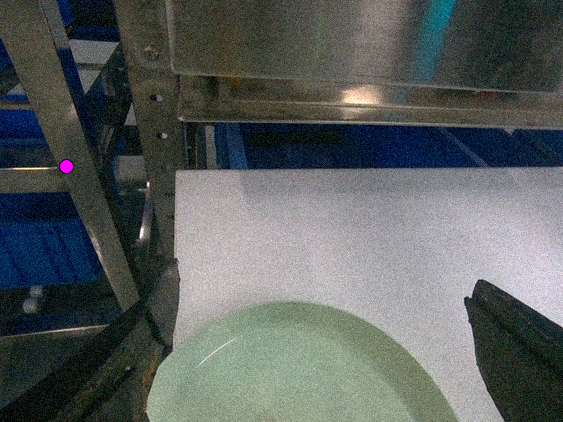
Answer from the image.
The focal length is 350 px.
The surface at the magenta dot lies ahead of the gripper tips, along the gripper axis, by 282 millimetres.
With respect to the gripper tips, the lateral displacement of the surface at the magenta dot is 248 millimetres to the left.
